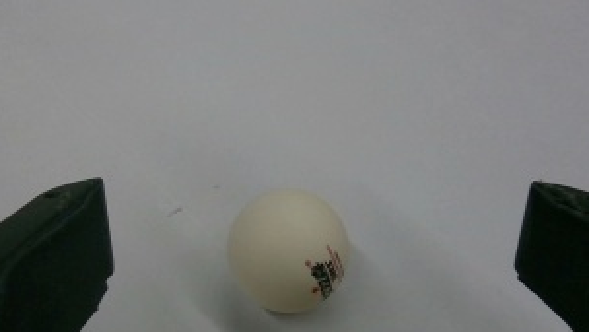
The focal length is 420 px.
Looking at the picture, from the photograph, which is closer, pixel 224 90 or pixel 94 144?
pixel 94 144

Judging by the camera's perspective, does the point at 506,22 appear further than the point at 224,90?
Yes

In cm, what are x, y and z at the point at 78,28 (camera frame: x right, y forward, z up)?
(-11.1, 21.2, 7.1)

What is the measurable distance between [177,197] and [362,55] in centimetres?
12.7

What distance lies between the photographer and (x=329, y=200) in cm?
17.4

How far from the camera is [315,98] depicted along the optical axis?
207 mm

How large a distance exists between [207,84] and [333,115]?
0.204ft

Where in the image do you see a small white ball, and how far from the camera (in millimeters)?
[290, 249], 121 millimeters

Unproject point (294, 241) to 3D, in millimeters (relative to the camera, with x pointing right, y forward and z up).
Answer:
(0, 122, -22)

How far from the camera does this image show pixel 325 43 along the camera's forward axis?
231 mm

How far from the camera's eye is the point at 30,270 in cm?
6.0

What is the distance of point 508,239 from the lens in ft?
0.578

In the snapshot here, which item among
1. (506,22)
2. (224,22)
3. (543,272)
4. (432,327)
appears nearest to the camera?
(543,272)

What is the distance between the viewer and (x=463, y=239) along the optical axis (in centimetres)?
17.3

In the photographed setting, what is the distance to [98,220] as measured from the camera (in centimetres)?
8.2

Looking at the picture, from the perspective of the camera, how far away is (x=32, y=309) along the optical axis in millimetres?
61

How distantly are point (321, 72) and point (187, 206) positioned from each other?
100 millimetres

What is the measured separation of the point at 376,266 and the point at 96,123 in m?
0.131
